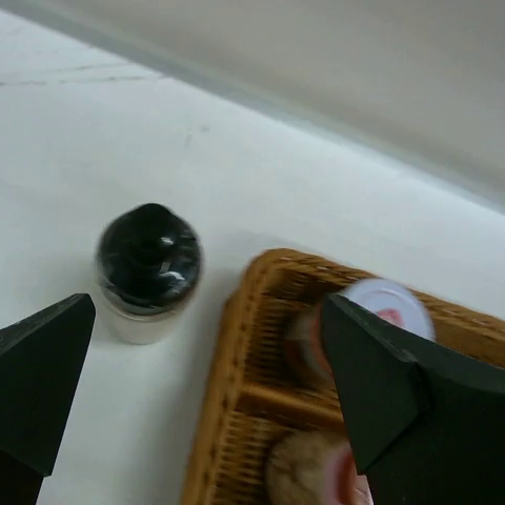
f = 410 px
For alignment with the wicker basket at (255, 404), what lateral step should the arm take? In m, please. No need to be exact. right by 0.03 m
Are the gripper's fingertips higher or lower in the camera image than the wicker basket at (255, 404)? higher
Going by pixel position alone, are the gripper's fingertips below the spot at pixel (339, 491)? no
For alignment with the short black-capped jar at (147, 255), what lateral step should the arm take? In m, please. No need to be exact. left by 0.03 m
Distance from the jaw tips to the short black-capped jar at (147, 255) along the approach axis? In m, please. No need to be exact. around 0.05 m
